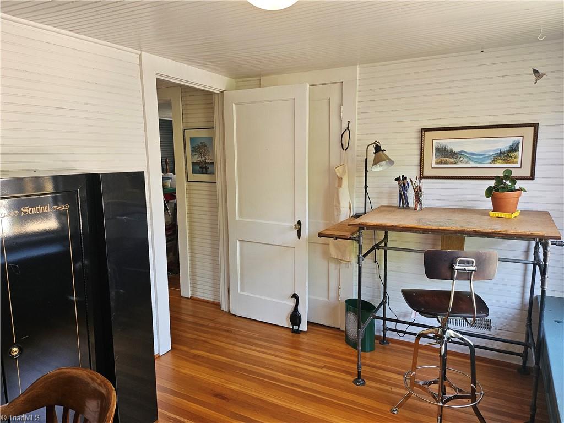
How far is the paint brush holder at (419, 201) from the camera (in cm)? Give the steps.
Edge pixels: (418, 192), (418, 210)
Physical size ≈ 12.9 cm
Size in the image = 210 - 192 = 18 px
Focal length ≈ 390 px
Distance from the camera = focal length · physical size / size in the image = 390 · 12.9 / 18 = 279.5 cm
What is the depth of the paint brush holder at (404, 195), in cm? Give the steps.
Edge pixels: (402, 183), (403, 207)
Physical size ≈ 17.4 cm
Size in the image = √((403 - 402)² + (207 - 183)²) = 24 px
Distance from the camera = focal length · physical size / size in the image = 390 · 17.4 / 24 = 282.7 cm
